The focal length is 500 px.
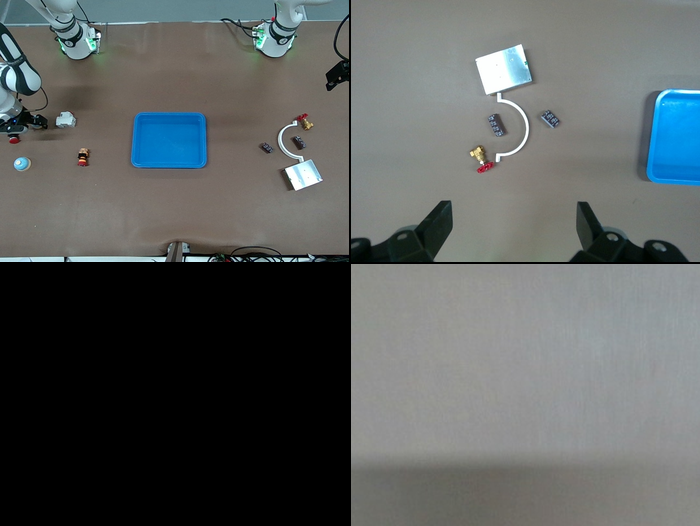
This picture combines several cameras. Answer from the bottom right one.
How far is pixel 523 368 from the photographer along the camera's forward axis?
0.183m

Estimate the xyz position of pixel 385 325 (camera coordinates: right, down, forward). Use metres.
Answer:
(-0.050, -0.025, 0.187)

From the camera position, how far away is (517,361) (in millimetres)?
183

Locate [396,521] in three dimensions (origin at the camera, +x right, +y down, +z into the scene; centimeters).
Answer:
(-4.7, 4.7, 18.4)

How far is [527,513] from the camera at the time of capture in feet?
0.592

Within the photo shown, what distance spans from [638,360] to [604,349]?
0.013 meters

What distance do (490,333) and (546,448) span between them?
46 millimetres

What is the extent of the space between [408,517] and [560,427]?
0.065 m

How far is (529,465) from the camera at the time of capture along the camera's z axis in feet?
0.594

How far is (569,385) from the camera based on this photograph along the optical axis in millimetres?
181

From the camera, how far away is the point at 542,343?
7.20 inches

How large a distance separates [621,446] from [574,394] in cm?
2.5

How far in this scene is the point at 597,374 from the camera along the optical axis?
7.11 inches

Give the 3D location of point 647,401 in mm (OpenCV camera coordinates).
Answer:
(44, 3, 179)

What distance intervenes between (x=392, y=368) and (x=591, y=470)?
8.1 centimetres

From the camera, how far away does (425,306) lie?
0.612ft

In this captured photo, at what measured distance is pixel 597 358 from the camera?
0.181 meters

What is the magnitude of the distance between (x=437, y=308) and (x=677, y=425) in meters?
0.096
